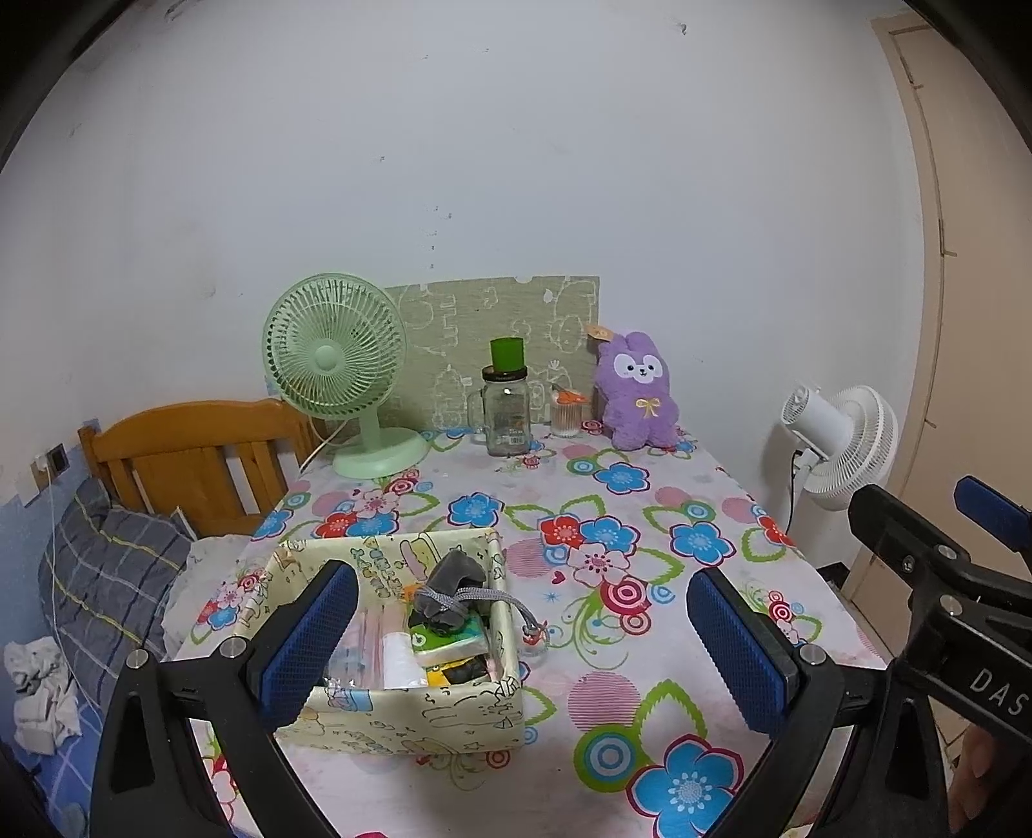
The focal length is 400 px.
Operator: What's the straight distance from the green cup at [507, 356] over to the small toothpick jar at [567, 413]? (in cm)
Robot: About 16.0 centimetres
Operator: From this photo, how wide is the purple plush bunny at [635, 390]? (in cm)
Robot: About 13.7 centimetres
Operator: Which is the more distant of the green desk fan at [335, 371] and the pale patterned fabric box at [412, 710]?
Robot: The green desk fan
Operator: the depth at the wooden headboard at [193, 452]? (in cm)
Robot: About 71.2 centimetres
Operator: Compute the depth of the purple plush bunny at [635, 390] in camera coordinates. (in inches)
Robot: About 25.3 inches
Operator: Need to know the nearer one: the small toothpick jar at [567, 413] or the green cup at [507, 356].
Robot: The green cup
